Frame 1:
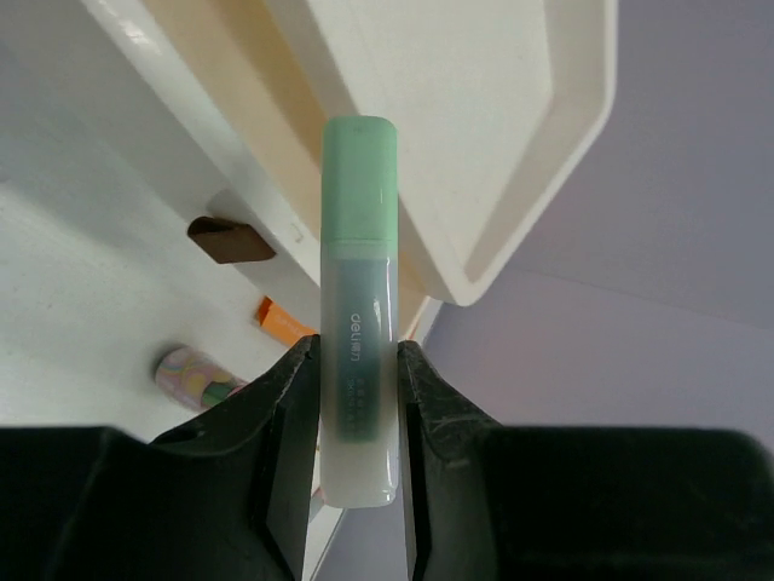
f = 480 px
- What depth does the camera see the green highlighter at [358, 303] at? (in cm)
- Roughly 13.7 cm.
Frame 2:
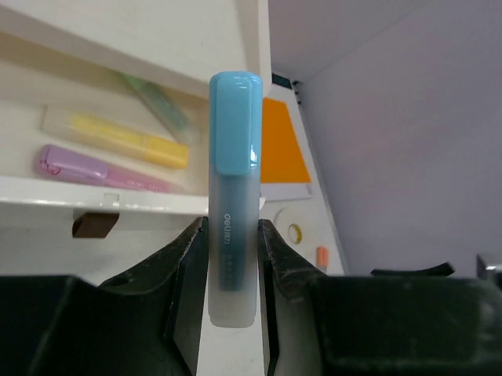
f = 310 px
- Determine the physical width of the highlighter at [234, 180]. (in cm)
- Roughly 2.2 cm.
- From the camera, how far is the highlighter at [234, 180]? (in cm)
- Roughly 13.1 cm.
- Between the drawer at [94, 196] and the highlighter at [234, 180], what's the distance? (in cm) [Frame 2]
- Roughly 9.9 cm.
